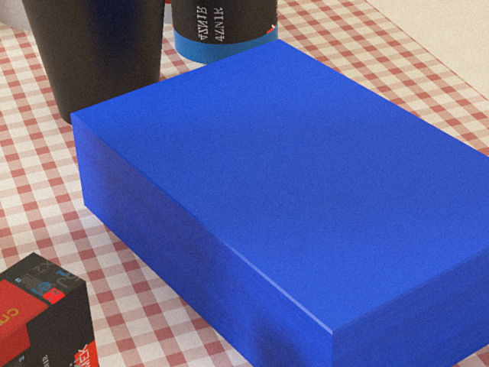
The z-distance from the camera to the point at [240, 162] is 45 centimeters.
The camera is separated from the point at [341, 43] by 67 centimeters.
The camera is separated from the point at [272, 335] by 40 centimeters.
From the lens, the point at [362, 151] is about 46 centimeters away.
Of the point at [90, 152] and the point at [391, 316], the more distant from the viewpoint is the point at [90, 152].
A straight line from the point at [341, 43] to the point at [240, 162] would be 24 centimeters long.
The point at [485, 193] is at a depth of 42 centimeters.
Measured in 3D, the distance from the point at [362, 151] to the point at [391, 316] is 10 centimeters.
